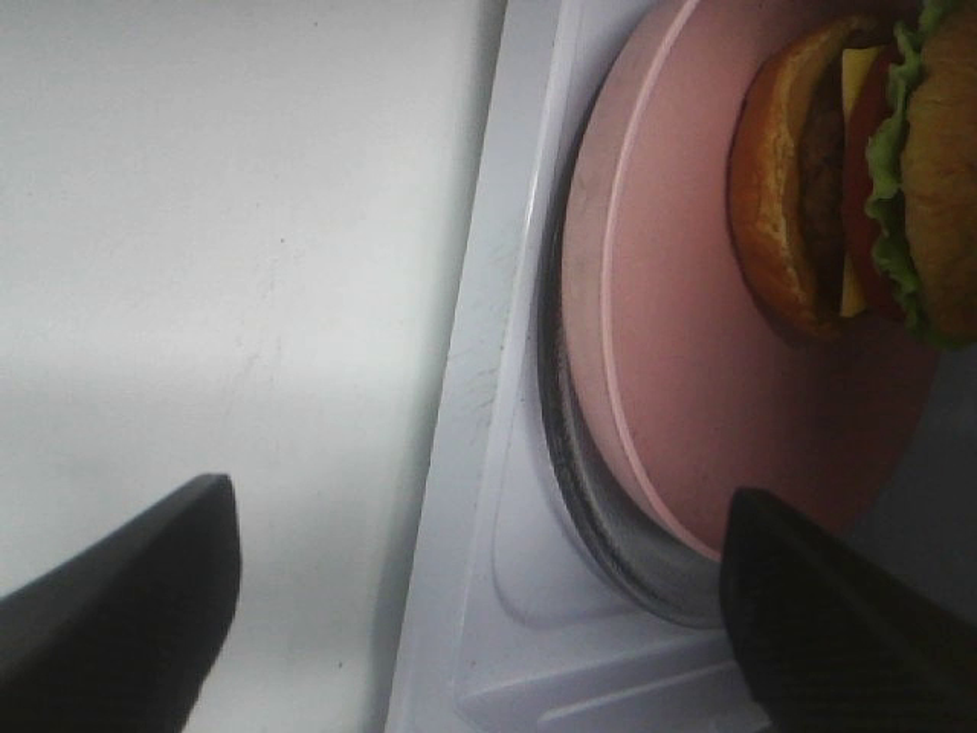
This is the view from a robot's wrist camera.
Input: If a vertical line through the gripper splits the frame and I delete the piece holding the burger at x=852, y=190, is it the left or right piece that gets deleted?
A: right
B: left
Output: A: right
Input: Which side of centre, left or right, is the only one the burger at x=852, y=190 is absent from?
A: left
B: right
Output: A: left
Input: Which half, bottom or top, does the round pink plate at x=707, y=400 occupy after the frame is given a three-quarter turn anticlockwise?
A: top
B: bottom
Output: B: bottom
